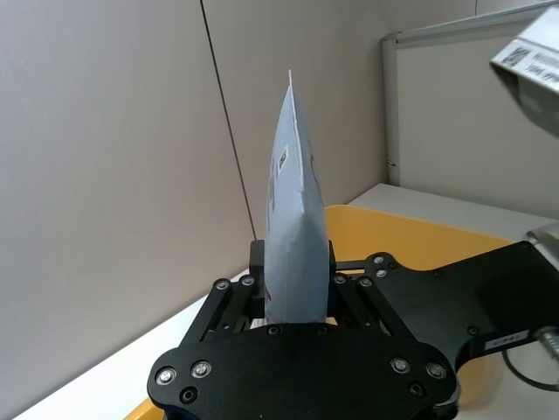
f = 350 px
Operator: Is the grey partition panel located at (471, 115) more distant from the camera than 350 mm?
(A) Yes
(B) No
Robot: A
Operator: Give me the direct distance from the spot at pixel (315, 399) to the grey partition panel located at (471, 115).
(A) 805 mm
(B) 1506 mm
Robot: A
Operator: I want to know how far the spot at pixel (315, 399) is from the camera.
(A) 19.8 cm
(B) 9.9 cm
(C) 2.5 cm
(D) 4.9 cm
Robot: B
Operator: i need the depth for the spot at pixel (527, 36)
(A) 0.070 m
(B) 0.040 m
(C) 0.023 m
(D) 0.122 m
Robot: D
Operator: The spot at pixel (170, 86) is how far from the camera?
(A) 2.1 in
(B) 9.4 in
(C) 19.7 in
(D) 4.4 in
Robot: C
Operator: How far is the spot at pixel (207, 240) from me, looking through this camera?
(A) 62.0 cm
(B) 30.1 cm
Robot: A
